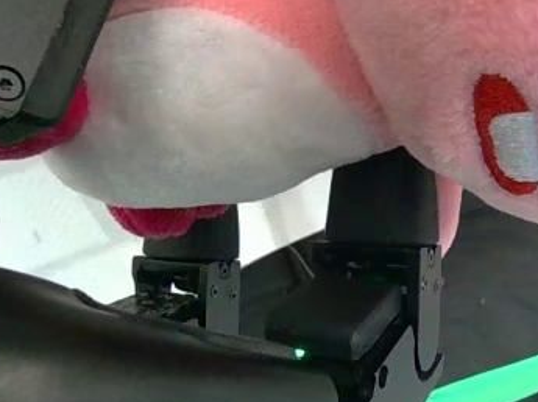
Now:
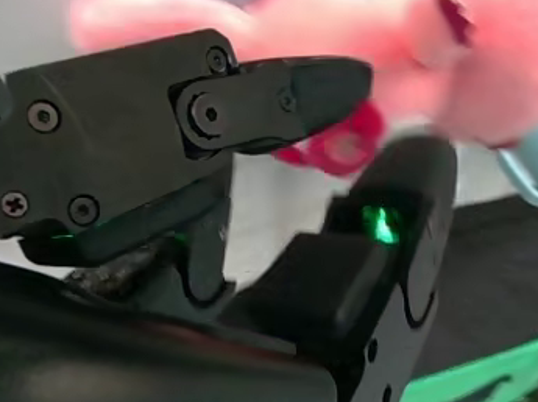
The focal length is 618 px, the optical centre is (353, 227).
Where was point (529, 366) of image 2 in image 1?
out of view
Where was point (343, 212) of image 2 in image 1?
moved
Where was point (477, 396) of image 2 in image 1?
out of view
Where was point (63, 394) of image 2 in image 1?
on the gripper
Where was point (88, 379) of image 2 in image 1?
on the gripper
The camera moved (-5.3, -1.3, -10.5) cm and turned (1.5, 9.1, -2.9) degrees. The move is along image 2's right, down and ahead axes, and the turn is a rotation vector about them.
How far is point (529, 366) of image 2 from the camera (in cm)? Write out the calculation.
In image 1: out of view, so can't triangulate
Estimated depth: about 113.1 cm
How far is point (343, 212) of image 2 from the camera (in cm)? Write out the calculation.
In image 1: it moved, so can't triangulate
Estimated depth: about 13.8 cm
